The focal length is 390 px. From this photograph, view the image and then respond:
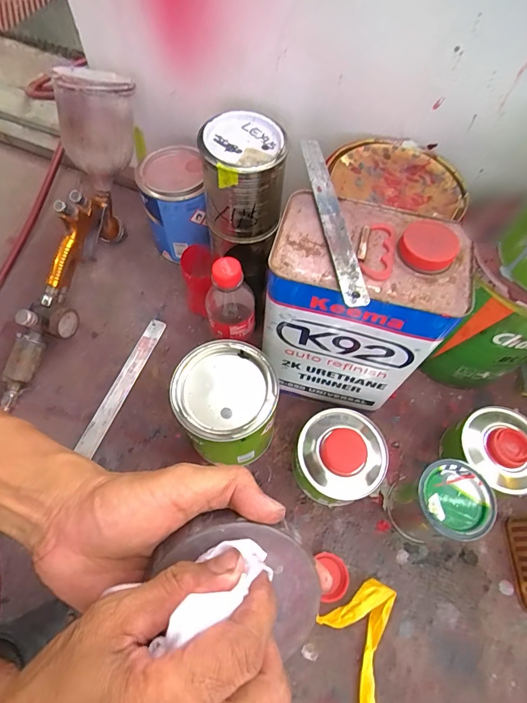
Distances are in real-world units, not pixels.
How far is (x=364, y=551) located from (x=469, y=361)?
26.6 cm

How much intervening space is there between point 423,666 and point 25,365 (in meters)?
0.568

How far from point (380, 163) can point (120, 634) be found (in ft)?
1.605

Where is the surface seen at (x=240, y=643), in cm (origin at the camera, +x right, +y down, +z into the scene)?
(-1.0, 12.6, 16.9)

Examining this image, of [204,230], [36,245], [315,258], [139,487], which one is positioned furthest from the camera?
[36,245]

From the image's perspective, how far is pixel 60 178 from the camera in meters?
0.729

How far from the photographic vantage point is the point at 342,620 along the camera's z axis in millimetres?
414

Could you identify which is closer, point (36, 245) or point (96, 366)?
point (96, 366)

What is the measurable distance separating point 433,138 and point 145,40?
1.297 feet

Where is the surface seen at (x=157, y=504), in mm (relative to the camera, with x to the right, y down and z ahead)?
(-59, 84, 216)

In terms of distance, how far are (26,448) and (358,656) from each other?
15.51 inches

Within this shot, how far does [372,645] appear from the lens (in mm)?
404

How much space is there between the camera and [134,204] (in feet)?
2.314

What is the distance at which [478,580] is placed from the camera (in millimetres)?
452

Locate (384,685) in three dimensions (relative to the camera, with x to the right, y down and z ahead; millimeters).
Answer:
(123, 340, 399)

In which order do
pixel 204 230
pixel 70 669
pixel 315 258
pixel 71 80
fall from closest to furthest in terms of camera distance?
pixel 70 669 → pixel 315 258 → pixel 71 80 → pixel 204 230

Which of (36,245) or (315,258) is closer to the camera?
(315,258)

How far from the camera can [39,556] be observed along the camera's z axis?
222mm

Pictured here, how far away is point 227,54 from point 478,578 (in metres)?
0.701

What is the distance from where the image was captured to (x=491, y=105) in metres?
0.421

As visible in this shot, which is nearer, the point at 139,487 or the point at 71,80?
the point at 139,487

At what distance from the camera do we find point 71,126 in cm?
49.1

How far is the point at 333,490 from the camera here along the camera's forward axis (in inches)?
16.63
